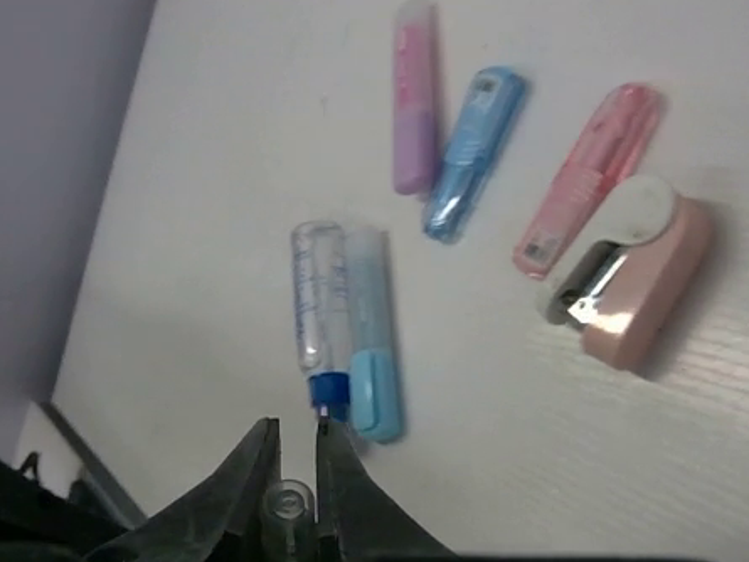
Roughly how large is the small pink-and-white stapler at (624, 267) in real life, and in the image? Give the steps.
Physical size: about 6.0 cm
Endpoints: (582, 341), (671, 186)
Size in pixels = sqrt((671 - 582)^2 + (341 - 186)^2) = 179 px
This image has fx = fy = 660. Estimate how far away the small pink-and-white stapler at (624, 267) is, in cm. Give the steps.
Depth = focal length * physical size / size in pixels = 660 * 6.0 / 179 = 22.1 cm
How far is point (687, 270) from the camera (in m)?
0.228
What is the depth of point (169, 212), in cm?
59.0
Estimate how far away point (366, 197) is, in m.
0.385
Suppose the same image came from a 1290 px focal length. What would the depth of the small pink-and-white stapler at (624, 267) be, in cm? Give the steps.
Depth = focal length * physical size / size in pixels = 1290 * 6.0 / 179 = 43.2 cm
